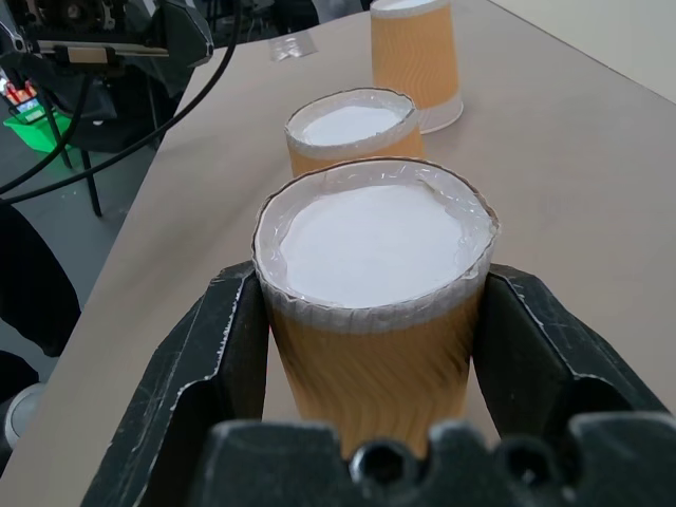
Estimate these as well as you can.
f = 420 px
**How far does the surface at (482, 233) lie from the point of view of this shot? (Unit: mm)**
That's 86 mm.

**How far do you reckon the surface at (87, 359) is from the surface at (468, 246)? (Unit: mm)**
I'd say 203 mm.

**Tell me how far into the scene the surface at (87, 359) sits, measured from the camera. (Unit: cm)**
That's 20.7 cm.

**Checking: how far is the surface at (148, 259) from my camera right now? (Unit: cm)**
About 25.9 cm.

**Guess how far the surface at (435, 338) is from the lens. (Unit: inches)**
3.1 in.

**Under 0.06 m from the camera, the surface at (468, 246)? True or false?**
False

